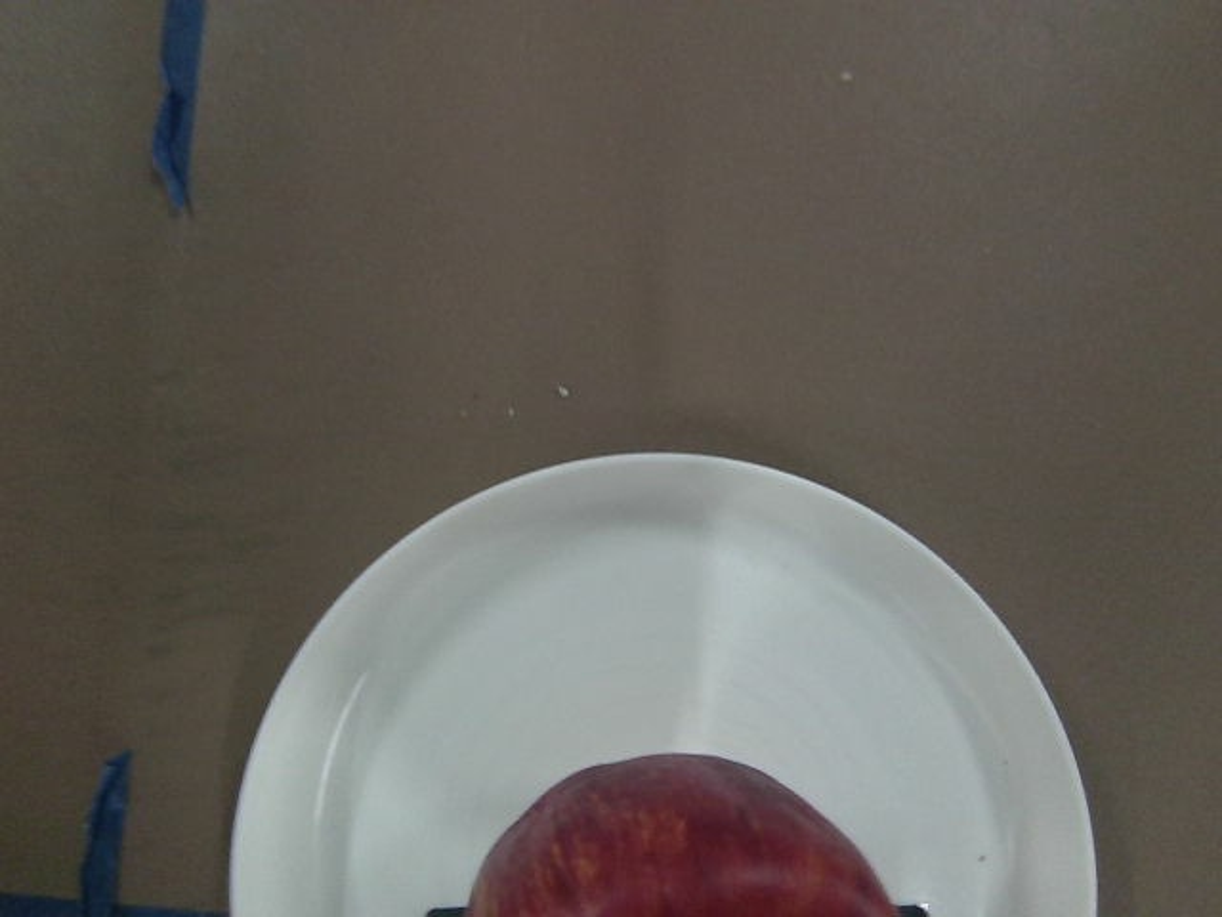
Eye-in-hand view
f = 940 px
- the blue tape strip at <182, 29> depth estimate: 10.0 inches
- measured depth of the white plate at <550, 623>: 9.5 inches
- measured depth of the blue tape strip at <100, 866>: 9.5 inches
